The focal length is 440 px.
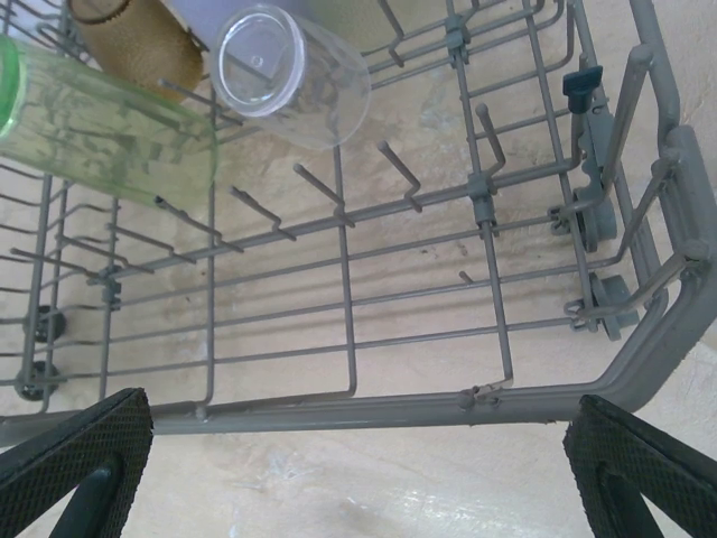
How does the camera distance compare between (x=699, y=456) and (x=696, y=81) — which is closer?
(x=699, y=456)

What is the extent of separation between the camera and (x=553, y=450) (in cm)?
23.9

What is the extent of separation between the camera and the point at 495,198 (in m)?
0.281

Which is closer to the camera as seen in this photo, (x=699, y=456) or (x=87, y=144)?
(x=699, y=456)

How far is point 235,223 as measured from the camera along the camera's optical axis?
0.369m

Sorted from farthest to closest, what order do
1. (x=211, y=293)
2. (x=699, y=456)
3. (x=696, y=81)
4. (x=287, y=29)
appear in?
(x=211, y=293), (x=696, y=81), (x=287, y=29), (x=699, y=456)

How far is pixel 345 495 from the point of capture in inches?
11.05

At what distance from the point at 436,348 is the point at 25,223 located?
0.493m

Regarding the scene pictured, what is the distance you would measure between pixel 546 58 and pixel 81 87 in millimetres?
284

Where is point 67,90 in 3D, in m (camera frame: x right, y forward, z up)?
(-0.158, 0.240, 0.097)

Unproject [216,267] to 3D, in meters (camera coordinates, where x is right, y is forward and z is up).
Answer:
(-0.116, 0.366, -0.001)

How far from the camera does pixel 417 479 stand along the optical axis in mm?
265

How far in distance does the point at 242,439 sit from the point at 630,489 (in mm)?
287

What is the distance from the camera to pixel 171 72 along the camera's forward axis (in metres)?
0.333

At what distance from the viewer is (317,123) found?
261mm

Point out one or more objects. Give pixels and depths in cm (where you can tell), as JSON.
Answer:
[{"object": "green cup", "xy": [102, 128], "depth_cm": 25.9}, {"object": "amber cup", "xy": [136, 34], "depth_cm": 30.0}, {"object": "clear cup", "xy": [286, 73]}]

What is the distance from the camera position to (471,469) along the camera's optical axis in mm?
254

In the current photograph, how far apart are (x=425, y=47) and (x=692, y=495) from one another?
1.058ft
